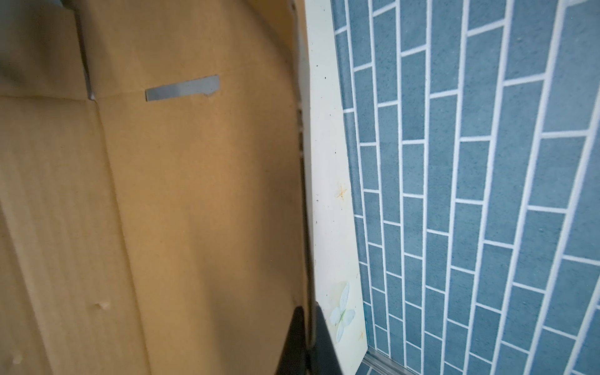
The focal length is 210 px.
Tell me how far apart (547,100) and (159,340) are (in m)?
0.467

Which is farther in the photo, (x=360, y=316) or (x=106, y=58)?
(x=360, y=316)

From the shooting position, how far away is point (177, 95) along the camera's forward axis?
0.124 meters

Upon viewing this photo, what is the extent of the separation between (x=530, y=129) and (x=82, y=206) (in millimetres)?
462

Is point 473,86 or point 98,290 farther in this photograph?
point 473,86

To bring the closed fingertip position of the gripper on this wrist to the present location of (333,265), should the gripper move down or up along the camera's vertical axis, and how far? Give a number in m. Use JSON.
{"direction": "down", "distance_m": 0.075}

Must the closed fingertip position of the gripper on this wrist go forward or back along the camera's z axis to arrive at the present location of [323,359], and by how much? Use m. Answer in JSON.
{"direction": "back", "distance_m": 0.029}

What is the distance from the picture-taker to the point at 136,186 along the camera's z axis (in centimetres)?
15.0

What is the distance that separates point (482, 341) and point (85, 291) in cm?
59.5

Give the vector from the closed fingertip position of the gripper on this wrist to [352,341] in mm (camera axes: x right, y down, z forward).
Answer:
(116, 279, 421)

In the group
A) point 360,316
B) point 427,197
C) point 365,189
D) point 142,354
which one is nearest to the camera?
point 142,354

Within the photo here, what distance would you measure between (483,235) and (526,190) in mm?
86

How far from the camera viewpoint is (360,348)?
1.832ft

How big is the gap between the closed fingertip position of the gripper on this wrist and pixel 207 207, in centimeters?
8.3

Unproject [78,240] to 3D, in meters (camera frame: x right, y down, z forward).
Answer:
(-0.158, 0.029, 0.148)

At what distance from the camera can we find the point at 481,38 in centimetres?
26.7

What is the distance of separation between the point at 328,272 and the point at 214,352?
0.272 m

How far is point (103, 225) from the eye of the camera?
156 mm

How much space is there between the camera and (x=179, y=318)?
161 mm

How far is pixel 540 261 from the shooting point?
0.306m

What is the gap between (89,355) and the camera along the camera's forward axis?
157 millimetres

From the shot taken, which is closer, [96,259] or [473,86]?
[96,259]

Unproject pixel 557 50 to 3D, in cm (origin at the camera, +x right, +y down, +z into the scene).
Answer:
(27.7, -15.1, 23.3)

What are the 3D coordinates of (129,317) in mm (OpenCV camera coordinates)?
(-144, 93, 173)

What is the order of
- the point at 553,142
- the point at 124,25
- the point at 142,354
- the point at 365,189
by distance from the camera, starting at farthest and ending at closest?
1. the point at 365,189
2. the point at 553,142
3. the point at 142,354
4. the point at 124,25

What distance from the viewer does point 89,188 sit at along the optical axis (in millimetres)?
149

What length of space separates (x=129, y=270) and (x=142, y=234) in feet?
0.121
